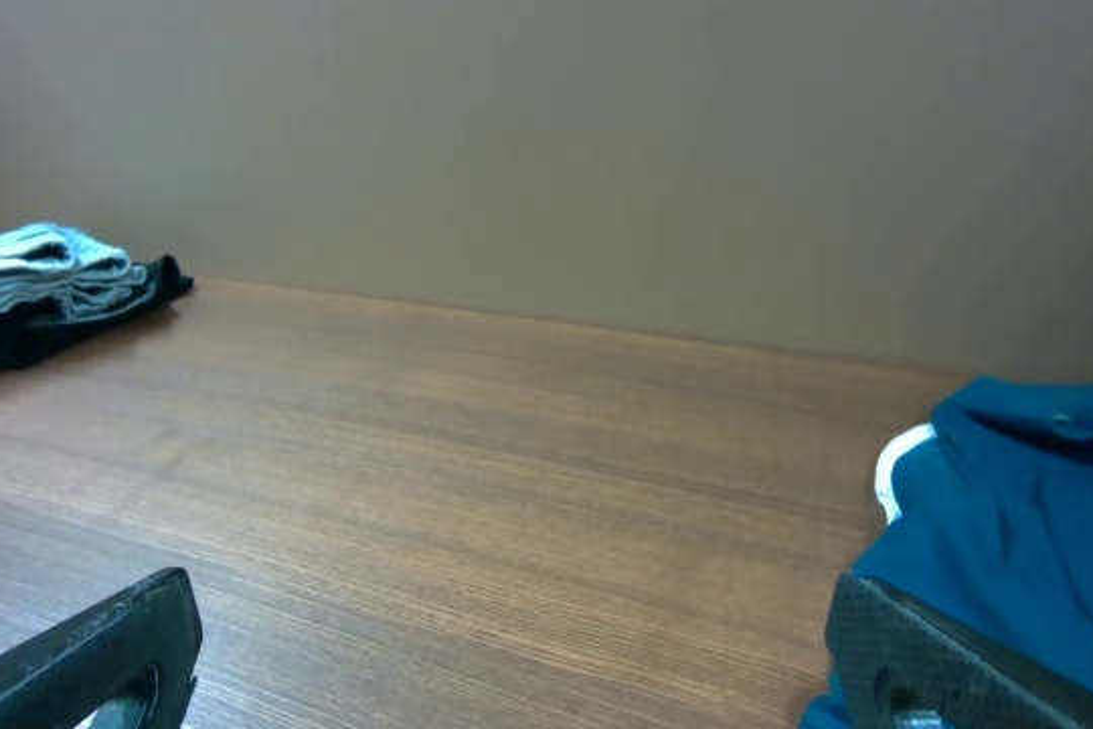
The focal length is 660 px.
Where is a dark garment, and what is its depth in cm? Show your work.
Location: (11, 341)
Edge pixels: (31, 301), (47, 358)
Size in pixels = √((47 - 31)² + (358 - 301)²) = 59 px
Real size ≈ 5.1 cm
Depth = focal length · real size / size in pixels = 660 · 5.1 / 59 = 57.1 cm
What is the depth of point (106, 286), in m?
0.617
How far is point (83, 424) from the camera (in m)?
0.482
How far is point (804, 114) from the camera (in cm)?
50.4
